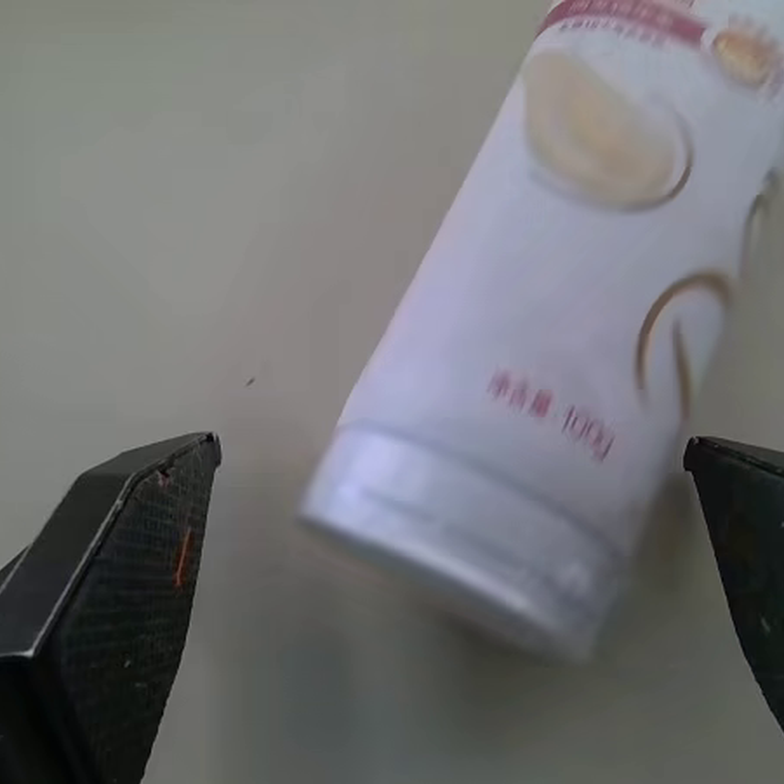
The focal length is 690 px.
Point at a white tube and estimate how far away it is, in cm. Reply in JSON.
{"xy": [579, 296], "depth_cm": 9.1}
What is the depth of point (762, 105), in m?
0.102
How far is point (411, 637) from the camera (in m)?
0.100
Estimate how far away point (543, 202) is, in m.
0.095
